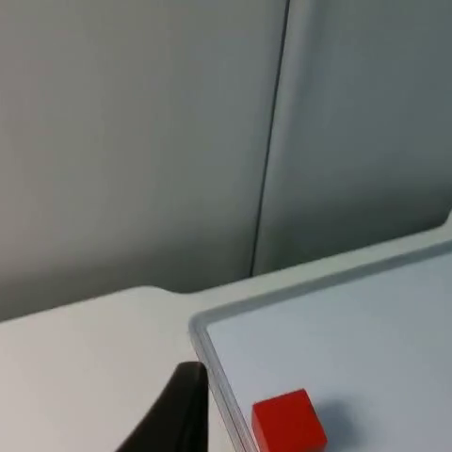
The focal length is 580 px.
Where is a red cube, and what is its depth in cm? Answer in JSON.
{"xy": [289, 425], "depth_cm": 48.5}
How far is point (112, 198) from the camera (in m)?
0.585
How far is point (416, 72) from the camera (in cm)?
59.6
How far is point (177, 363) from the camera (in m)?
0.584
